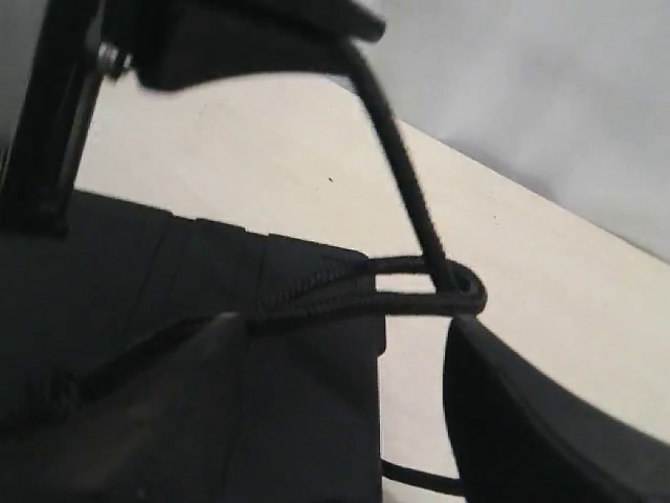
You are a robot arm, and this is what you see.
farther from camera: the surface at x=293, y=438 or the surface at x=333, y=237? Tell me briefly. It's the surface at x=333, y=237.
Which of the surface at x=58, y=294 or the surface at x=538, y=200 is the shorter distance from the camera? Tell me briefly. Closer: the surface at x=58, y=294
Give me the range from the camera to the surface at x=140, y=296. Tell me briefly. 0.224 m or so.
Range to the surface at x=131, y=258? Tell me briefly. I'd estimate 0.237 m.
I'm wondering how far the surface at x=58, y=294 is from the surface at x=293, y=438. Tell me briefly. approx 0.112 m
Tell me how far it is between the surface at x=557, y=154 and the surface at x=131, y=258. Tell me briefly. 0.397 m
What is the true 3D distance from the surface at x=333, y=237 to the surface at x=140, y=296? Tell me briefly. Around 0.174 m.
